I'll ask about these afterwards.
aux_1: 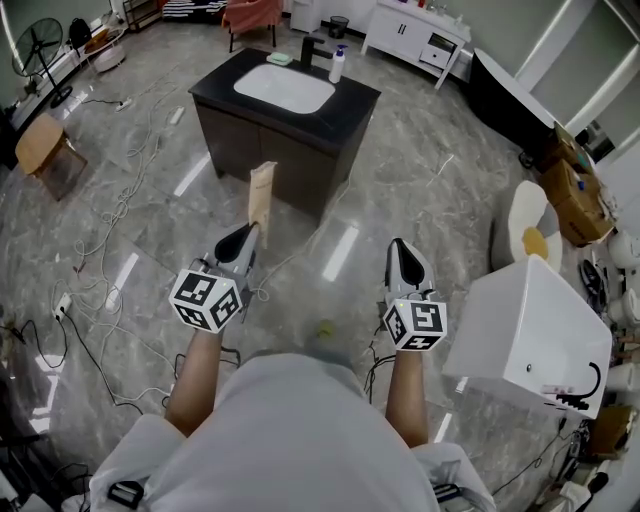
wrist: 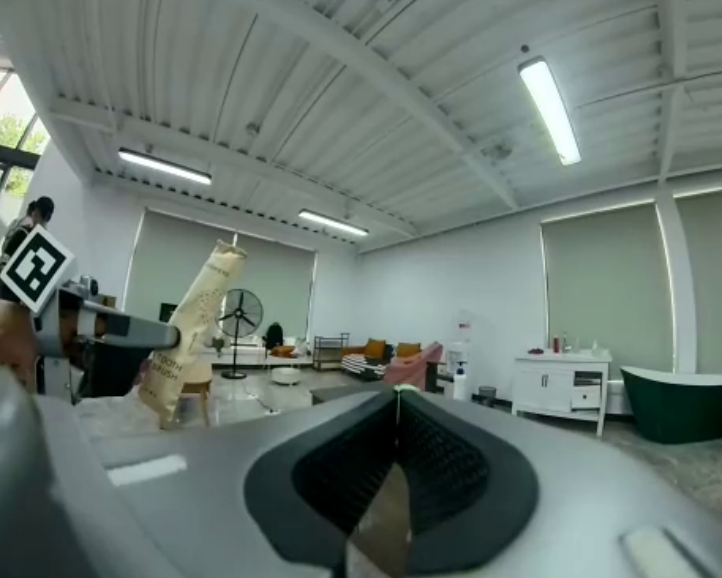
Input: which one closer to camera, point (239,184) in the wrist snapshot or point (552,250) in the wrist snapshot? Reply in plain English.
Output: Point (552,250) in the wrist snapshot is closer.
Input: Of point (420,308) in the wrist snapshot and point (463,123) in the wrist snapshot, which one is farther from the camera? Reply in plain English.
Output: It would be point (420,308) in the wrist snapshot.
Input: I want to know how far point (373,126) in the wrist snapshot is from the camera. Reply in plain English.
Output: It's 1.96 m away.
